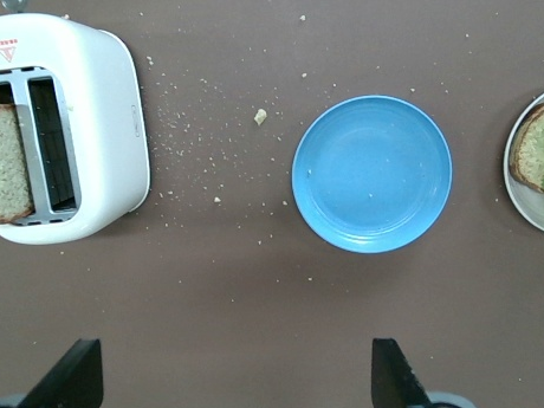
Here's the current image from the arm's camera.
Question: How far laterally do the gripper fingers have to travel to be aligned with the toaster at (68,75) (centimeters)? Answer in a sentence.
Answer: The arm's lateral step to align the jaws with the toaster at (68,75) is 17.4 cm to the left.

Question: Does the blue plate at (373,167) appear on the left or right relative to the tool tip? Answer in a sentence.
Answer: For alignment with the blue plate at (373,167), the direction of travel is right.

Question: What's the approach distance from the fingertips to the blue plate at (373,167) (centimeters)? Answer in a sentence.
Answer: Along where the gripper points, the separation between its tips and the blue plate at (373,167) is 42.0 cm.

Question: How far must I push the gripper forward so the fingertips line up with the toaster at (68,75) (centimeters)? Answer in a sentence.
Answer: For the fingertips to be even with the toaster at (68,75), the arm must advance 26.8 cm.

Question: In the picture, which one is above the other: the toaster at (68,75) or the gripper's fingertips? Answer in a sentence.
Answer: The toaster at (68,75) appears above the gripper's fingertips in the picture.

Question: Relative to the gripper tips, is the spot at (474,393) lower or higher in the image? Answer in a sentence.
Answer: In the image, the spot at (474,393) appears lower than the gripper tips.

